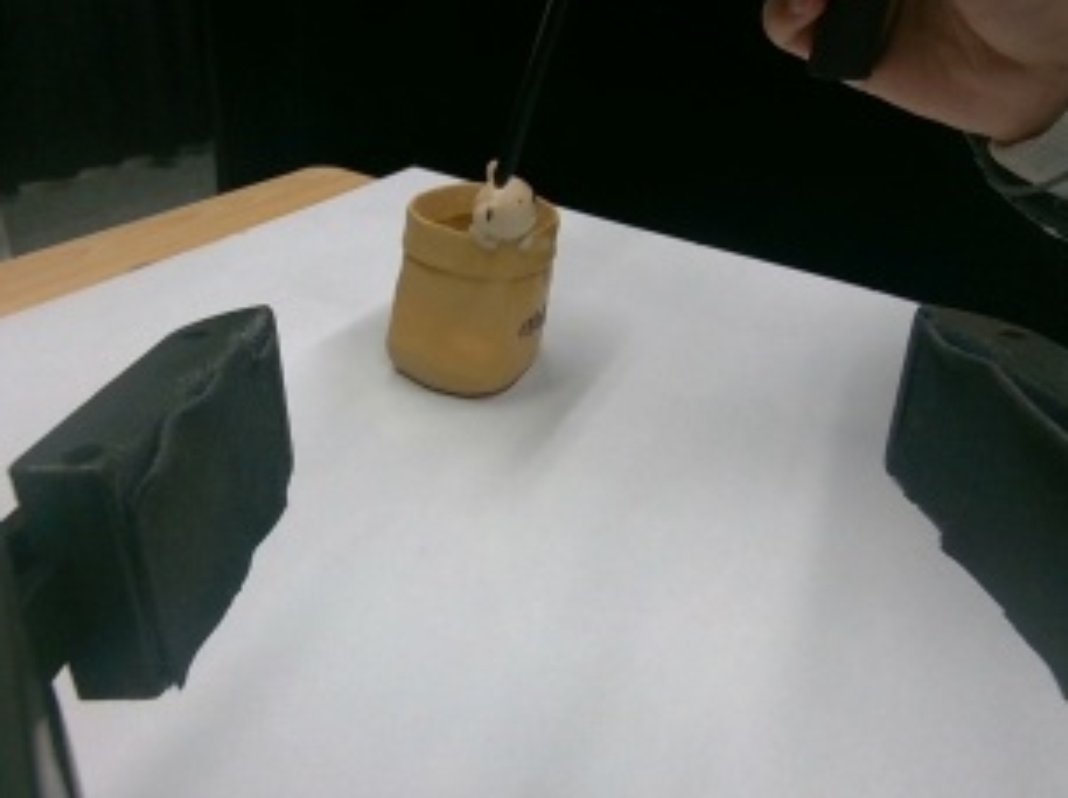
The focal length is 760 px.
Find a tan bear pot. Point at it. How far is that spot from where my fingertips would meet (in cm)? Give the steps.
Where the fingertips would meet: pixel (603, 391), depth ≈ 11.2 cm
Tan bear pot: pixel (470, 285), depth ≈ 33.5 cm
Forward = object depth - fingertip depth = 33.5 - 11.2 = 22.3 cm
Right of the fingertips ≈ -3.8 cm
Down from the fingertips ≈ -4.3 cm
Total distance = √(forward² + right² + down²) = √(22.3² + (-3.8)² + (-4.3)²) = 23.0 cm
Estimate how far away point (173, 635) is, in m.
0.072
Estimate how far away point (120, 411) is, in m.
0.072
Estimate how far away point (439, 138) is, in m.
1.154
